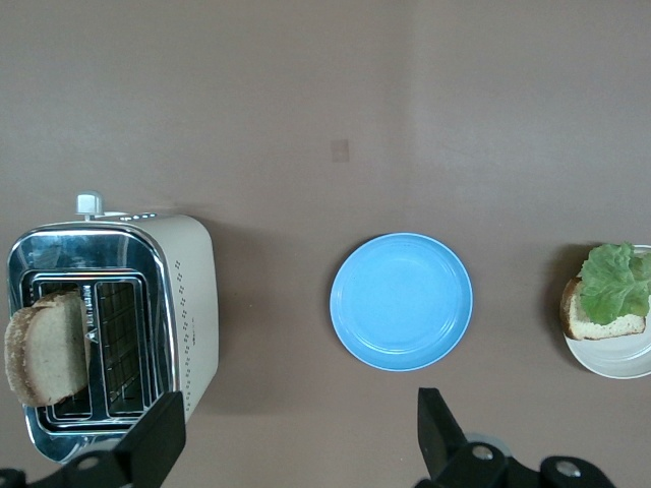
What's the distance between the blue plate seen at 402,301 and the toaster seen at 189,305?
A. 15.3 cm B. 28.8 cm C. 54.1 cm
B
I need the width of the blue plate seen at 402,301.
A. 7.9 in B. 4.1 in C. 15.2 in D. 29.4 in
A
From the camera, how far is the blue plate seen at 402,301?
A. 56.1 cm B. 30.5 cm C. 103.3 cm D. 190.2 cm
A
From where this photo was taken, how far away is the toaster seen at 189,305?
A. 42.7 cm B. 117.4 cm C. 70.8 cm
A
